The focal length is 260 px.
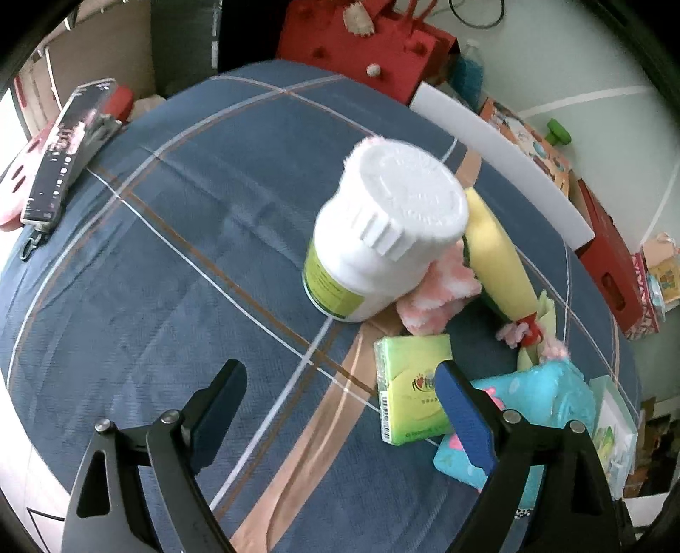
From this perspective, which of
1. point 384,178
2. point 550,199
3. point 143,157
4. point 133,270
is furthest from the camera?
point 550,199

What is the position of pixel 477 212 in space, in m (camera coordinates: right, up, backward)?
(0.099, 0.058, -0.163)

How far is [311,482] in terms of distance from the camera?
12.1 cm

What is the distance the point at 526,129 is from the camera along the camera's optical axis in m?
0.353

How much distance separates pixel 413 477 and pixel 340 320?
116mm

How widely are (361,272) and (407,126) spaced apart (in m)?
0.269

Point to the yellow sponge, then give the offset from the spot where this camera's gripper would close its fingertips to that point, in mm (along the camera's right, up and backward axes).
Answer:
(497,255), offset (92, 56, 1)

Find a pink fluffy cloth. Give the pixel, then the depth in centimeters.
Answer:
(438, 294), 11.8 centimeters

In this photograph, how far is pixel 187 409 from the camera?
70mm

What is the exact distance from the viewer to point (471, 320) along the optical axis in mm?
186

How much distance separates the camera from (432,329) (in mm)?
150

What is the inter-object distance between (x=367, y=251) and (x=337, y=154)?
6.33 inches

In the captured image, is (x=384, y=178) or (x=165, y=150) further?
(x=165, y=150)

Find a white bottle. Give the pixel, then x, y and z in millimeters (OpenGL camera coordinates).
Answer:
(383, 230), at (14, 20, -80)

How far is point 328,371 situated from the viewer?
150 mm

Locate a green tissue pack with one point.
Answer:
(412, 383)

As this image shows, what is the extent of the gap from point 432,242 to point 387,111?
0.298 meters

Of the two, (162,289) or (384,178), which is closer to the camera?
(384,178)

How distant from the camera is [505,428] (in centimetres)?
6.1

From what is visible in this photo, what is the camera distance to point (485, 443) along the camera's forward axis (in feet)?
0.197

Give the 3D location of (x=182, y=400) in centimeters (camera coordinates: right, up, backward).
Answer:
(-8.8, -6.2, -12.0)
